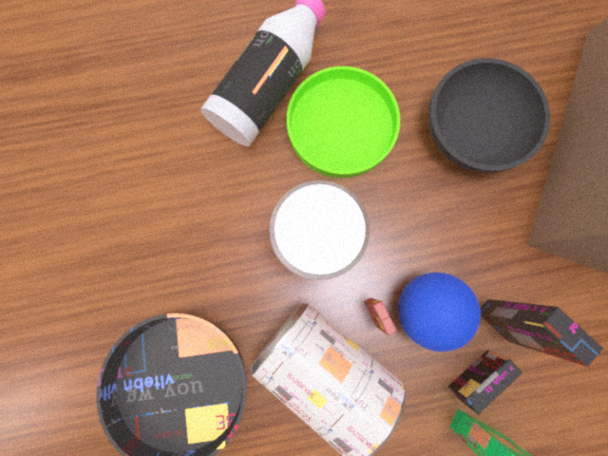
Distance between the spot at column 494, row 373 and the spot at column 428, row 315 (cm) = 8.1
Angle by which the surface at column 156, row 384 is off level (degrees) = 0
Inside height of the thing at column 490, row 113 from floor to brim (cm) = 2.8
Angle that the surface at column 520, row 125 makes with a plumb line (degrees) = 49
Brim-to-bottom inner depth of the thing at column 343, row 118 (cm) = 1.6
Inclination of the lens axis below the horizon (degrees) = 82
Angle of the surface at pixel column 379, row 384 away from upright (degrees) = 44
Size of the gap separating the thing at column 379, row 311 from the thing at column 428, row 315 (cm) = 1.0
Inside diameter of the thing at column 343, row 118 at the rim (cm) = 10.5
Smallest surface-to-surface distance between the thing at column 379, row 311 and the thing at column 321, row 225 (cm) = 3.7
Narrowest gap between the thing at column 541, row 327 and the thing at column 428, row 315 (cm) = 1.5
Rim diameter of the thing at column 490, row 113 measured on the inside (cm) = 10.1
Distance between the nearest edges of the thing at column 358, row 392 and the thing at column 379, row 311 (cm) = 2.2
